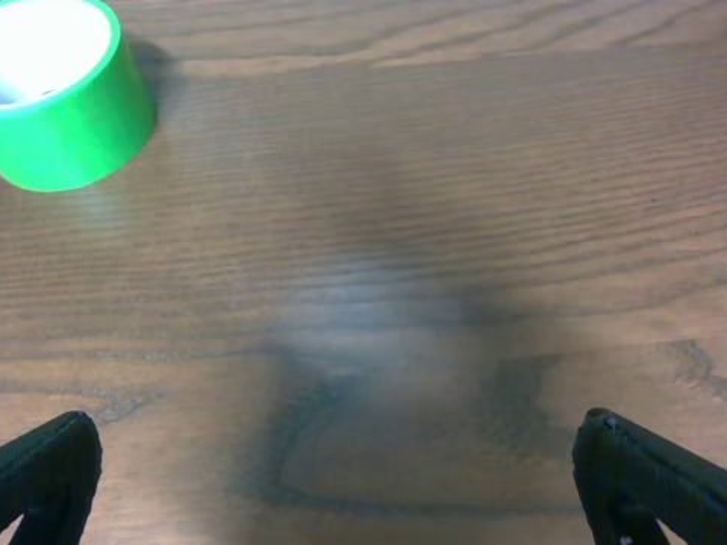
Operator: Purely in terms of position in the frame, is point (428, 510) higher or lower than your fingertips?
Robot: lower
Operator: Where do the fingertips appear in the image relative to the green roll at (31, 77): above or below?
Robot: below
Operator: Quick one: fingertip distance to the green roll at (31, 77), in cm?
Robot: 27.8 cm
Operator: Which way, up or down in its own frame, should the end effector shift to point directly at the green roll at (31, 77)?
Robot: up
